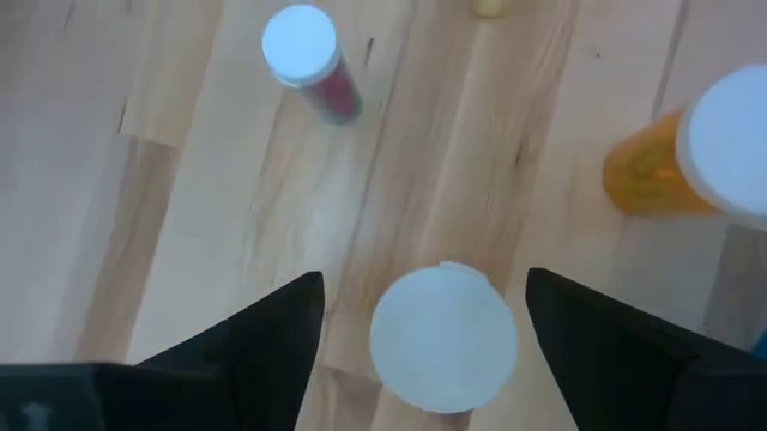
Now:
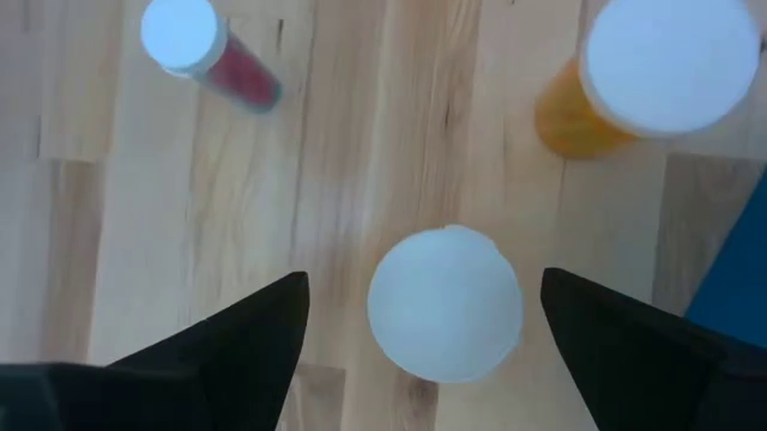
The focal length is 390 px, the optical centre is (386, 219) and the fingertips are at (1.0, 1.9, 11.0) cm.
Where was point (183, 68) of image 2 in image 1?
[296, 80]
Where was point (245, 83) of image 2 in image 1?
[337, 96]
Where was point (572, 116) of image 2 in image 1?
[639, 176]
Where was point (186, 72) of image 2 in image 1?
[295, 82]
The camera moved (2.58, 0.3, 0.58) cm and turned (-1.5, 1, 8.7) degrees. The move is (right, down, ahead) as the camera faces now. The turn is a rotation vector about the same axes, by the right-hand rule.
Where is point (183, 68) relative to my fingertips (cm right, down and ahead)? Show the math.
In image 1: (296, 80)
Lens distortion: small
With the camera's turn undone = (296, 80) rotated by (1.5, -1, -8.7) degrees = (267, 84)
Parallax in x = 267 - 183 = 84 px
Pixels from centre = 267 - 386 = -119 px
Depth = (focal length * move right - pixels from centre * move ahead) / parallax = (390 * 2.58 - (-119) * 0.58) / 84 = (1006.2 - (-69.02)) / 84 = 1075.22 / 84 = 12.8 cm
Right of the camera = (x - centre x) * depth / focal length = (183 - 386) * 12.8 / 390 = -6.7 cm
Down from the camera = (y - centre y) * depth / focal length = (68 - 219) * 12.8 / 390 = -5.0 cm
Offset = (right, down, depth) - fingertips = (-6.7, -5.0, 12.8) - (1.0, 1.9, 11.0) = (-7.7, -6.9, 1.8) cm
Between the fingers? no
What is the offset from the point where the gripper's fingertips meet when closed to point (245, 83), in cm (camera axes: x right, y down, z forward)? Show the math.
In image 1: (337, 96)
Lens distortion: small
With the camera's turn undone = (337, 96) rotated by (1.5, -1, -8.7) degrees = (311, 94)
Parallax in x = 311 - 245 = 66 px
Pixels from centre = 311 - 386 = -75 px
Depth = (focal length * move right - pixels from centre * move ahead) / parallax = (390 * 2.58 - (-75) * 0.58) / 66 = (1006.2 - (-43.5)) / 66 = 1049.7 / 66 = 15.9 cm
Right of the camera = (x - centre x) * depth / focal length = (245 - 386) * 15.9 / 390 = -5.7 cm
Down from the camera = (y - centre y) * depth / focal length = (83 - 219) * 15.9 / 390 = -5.5 cm
Offset = (right, down, depth) - fingertips = (-5.7, -5.5, 15.9) - (1.0, 1.9, 11.0) = (-6.7, -7.4, 4.9) cm
Between the fingers? no
